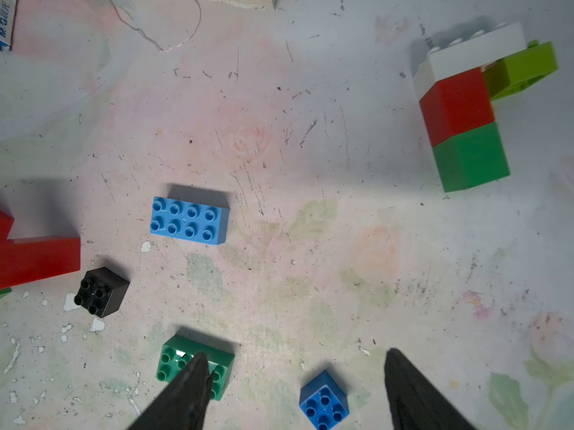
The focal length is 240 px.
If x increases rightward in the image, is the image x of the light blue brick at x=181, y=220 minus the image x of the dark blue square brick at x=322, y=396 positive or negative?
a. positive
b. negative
b. negative
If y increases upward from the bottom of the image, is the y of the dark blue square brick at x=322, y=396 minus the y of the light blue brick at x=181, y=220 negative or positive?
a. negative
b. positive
a. negative
